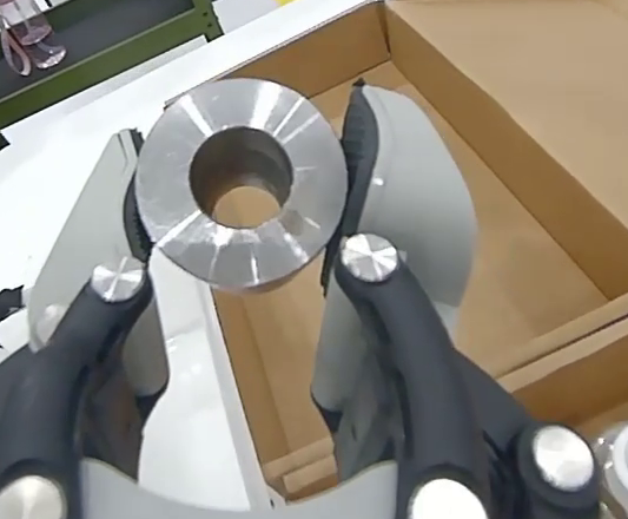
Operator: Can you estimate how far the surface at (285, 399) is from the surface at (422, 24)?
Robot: Best guess: 290 mm.
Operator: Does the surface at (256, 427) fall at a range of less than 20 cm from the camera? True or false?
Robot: false
